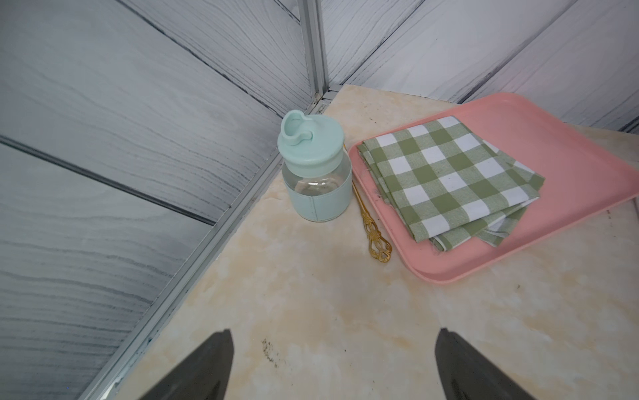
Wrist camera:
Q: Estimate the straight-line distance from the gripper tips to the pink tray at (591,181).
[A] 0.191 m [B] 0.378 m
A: [B] 0.378 m
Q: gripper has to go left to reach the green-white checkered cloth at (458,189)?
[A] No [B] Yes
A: [A] No
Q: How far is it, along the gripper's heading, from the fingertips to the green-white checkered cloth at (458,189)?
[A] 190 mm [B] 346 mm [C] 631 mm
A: [A] 190 mm
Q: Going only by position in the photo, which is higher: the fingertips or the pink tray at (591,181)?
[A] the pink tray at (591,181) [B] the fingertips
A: [A] the pink tray at (591,181)
